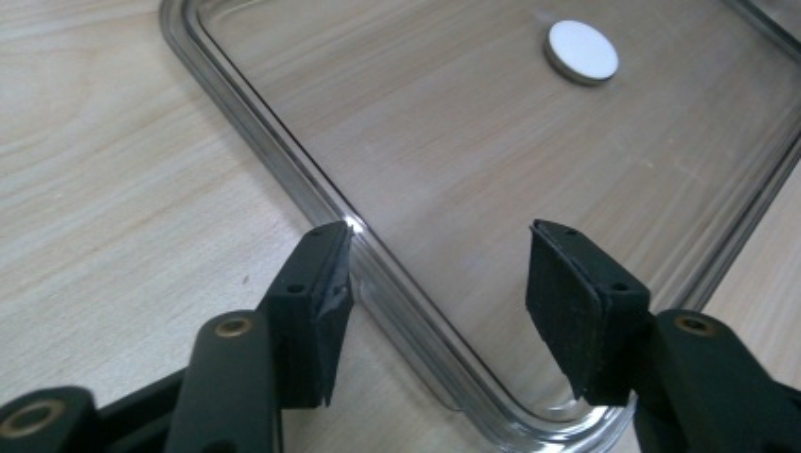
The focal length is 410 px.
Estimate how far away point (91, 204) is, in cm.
11.6
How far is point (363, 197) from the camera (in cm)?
13.8
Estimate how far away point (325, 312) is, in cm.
7.5
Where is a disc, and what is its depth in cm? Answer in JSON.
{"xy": [582, 51], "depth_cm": 19.4}
